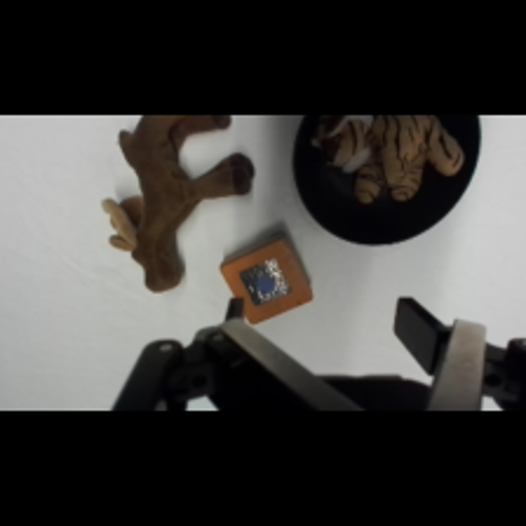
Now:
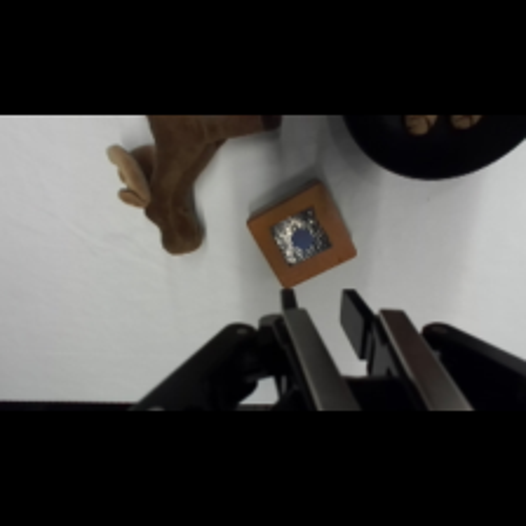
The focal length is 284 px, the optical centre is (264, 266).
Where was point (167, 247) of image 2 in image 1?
[149, 286]
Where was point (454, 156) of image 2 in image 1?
[392, 223]
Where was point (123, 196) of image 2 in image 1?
[113, 241]
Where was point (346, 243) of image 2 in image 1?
[304, 288]
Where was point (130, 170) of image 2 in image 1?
[120, 221]
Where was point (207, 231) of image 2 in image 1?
[187, 270]
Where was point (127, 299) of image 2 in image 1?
[111, 326]
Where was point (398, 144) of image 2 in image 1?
[349, 209]
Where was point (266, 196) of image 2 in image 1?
[239, 243]
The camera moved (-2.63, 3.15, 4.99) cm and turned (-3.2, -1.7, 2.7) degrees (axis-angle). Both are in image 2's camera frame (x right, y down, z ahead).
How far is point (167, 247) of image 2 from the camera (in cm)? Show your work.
Same point in image 1: (149, 286)
Lens distortion: small
With the camera's turn undone = (149, 286) rotated by (3.2, 1.7, -2.7) degrees = (160, 275)
Parallax in y = 275 - 247 = 28 px
Pixels from centre = 275 - 266 = 9 px
Depth = (focal length * move down - pixels from centre * move ahead) / parallax = (284 * 3.15 - 9 * 4.99) / 28 = (894.6 - 44.91) / 28 = 849.69 / 28 = 30.3 cm
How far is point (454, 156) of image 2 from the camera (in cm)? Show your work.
Same point in image 1: (392, 223)
Lens distortion: small
With the camera's turn undone = (392, 223) rotated by (3.2, 1.7, -2.7) degrees = (401, 200)
Parallax in x = 401 - 454 = -53 px
Pixels from centre = 401 - 264 = 137 px
Depth = (focal length * move right - pixels from centre * move ahead) / parallax = (284 * (-2.63) - 137 * 4.99) / (-53) = (-746.92 - 683.63) / (-53) = -1430.55 / (-53) = 27.0 cm
